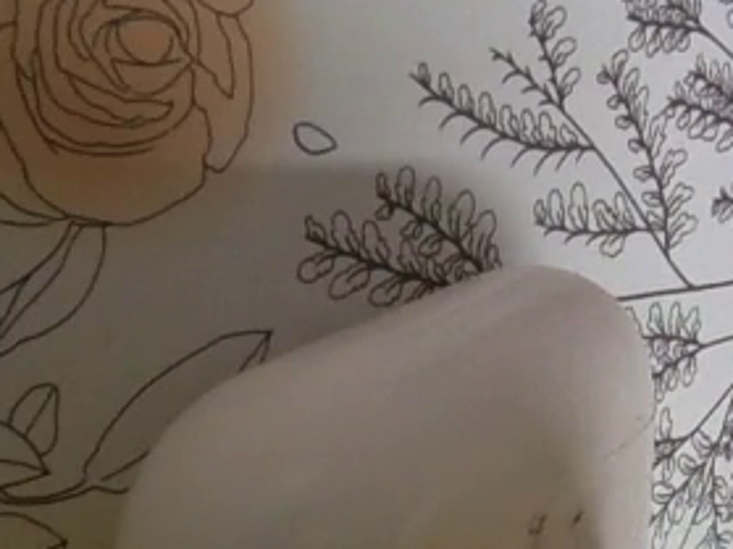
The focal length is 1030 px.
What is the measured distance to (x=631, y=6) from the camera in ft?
0.382

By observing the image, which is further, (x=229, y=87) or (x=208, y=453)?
(x=229, y=87)

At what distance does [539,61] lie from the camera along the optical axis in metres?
0.110

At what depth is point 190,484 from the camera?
0.214 feet

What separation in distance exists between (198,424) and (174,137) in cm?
2.9

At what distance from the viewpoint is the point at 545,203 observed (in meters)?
0.114

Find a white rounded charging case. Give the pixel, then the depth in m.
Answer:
(377,526), 0.066 m

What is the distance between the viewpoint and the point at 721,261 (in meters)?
0.133

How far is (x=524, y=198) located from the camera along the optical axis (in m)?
0.112

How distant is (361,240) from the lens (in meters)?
0.100

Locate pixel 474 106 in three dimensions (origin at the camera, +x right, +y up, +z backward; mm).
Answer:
(11, 17, -106)

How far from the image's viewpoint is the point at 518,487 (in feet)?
0.252

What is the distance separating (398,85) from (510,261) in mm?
24

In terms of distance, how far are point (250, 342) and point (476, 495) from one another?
30 millimetres

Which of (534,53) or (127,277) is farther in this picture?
(534,53)

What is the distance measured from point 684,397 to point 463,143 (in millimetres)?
51

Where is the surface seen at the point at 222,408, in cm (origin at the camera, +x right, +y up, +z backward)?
(-1.0, -0.9, -7.0)

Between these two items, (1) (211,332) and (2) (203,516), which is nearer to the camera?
(2) (203,516)
